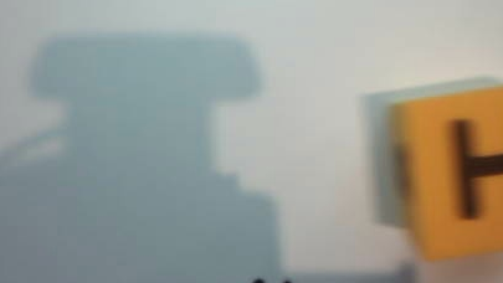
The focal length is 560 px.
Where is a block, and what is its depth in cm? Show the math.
Pixel: (484, 154)
Opposite edges: (475, 91), (499, 249)
Span in the image = √((499 - 475)² + (249 - 91)²) = 160 px
Real span ≈ 4.9 cm
Distance from the camera = focal length × real span / span in the image = 560 × 4.9 / 160 = 17.1 cm
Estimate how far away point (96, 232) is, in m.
0.225
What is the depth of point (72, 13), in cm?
23.1
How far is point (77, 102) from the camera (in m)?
0.229
